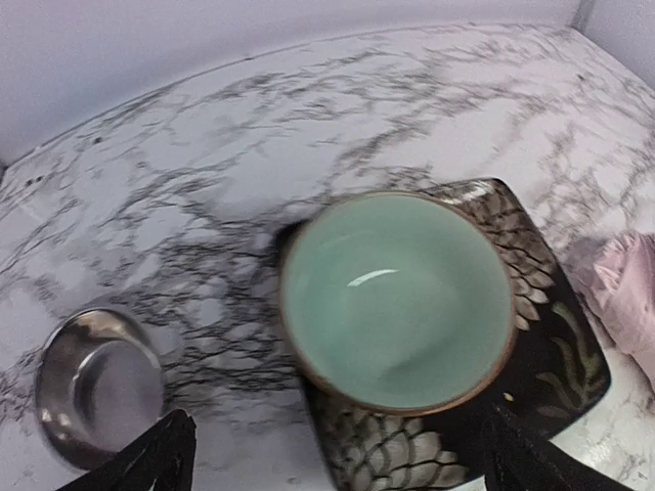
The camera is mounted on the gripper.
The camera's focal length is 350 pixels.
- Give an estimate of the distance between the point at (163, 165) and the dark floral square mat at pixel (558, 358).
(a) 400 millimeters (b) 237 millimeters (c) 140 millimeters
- a
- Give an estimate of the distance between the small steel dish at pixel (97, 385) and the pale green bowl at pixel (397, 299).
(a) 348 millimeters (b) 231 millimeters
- b
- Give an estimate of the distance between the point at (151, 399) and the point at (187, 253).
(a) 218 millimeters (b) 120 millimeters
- b
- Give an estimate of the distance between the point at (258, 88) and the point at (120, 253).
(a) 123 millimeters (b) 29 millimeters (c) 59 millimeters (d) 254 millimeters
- d
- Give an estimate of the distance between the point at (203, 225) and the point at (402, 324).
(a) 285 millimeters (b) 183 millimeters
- b
